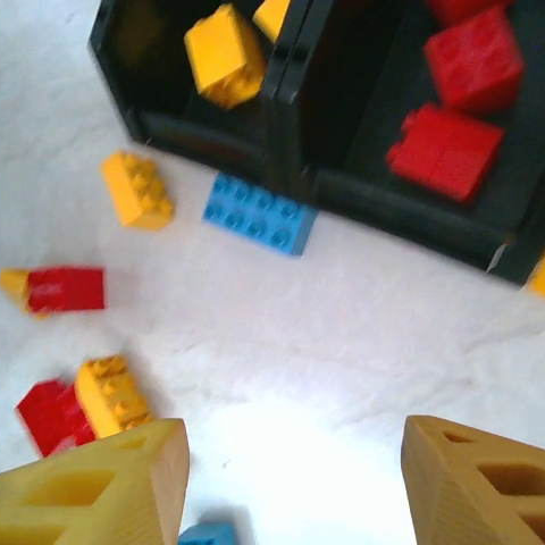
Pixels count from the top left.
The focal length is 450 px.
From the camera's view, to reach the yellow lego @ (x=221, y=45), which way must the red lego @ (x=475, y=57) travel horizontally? left
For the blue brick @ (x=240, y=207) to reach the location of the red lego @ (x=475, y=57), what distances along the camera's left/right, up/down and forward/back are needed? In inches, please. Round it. 4in right / 2in up / 3in back
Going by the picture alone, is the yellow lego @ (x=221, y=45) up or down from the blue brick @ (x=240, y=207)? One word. up
